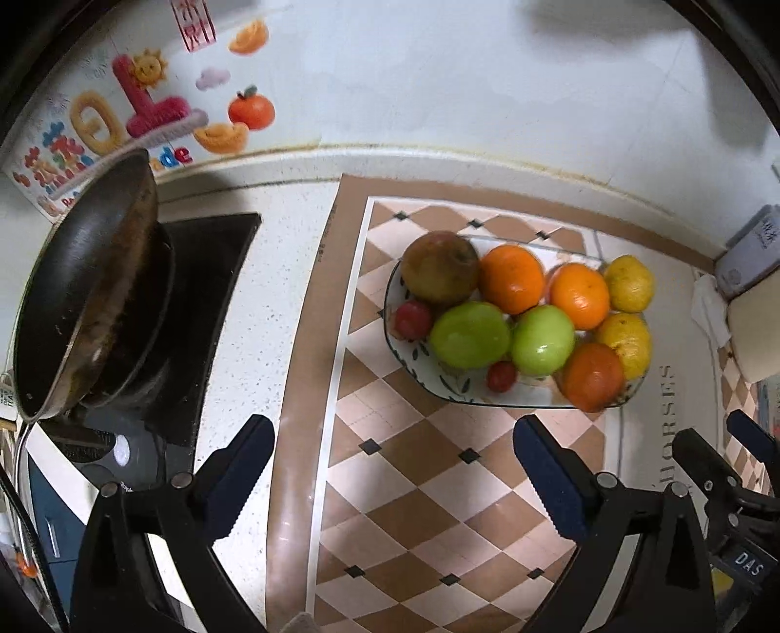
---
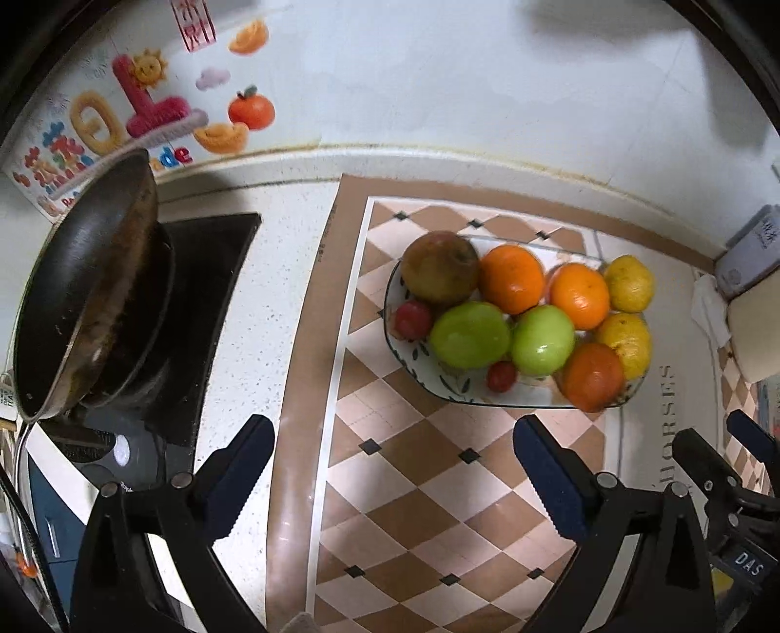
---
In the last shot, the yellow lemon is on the right.
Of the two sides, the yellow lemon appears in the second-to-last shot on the right.
